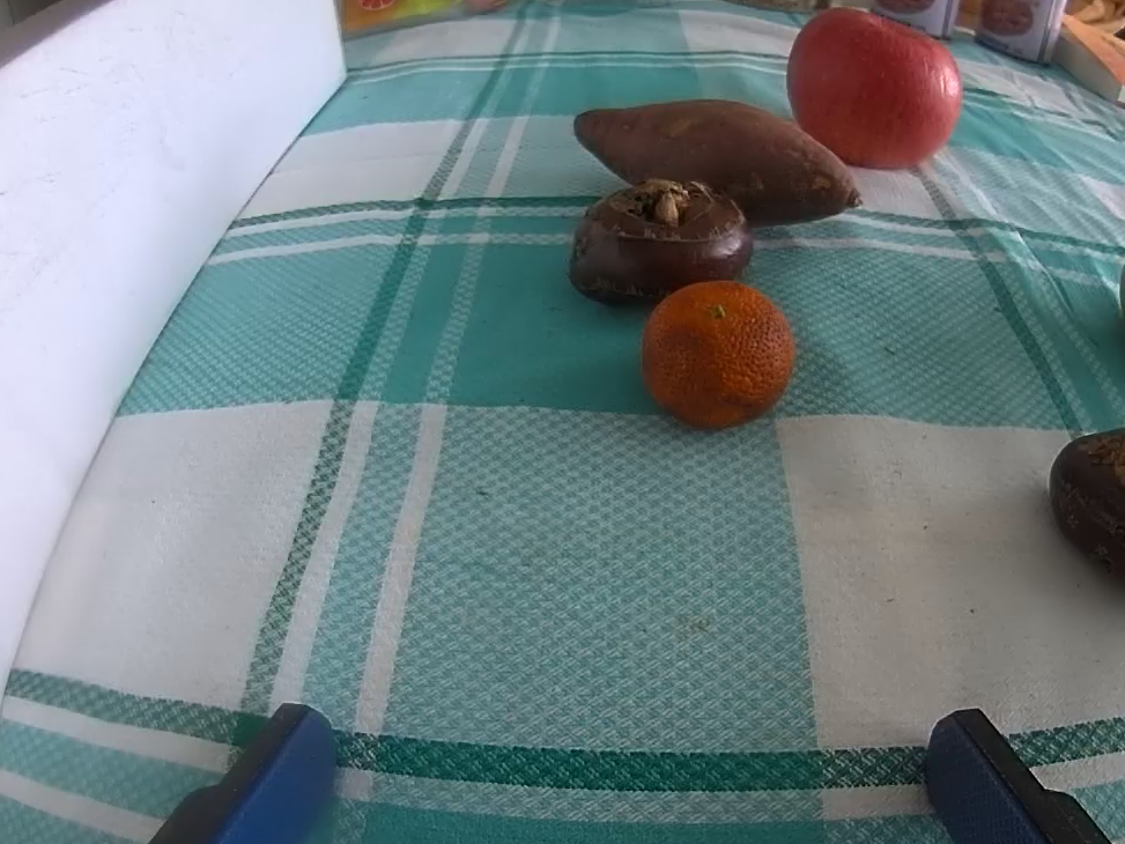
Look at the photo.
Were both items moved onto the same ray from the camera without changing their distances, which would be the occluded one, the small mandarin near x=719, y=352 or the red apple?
The red apple.
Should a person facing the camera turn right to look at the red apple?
No.
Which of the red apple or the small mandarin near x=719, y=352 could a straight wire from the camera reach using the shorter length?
The small mandarin.
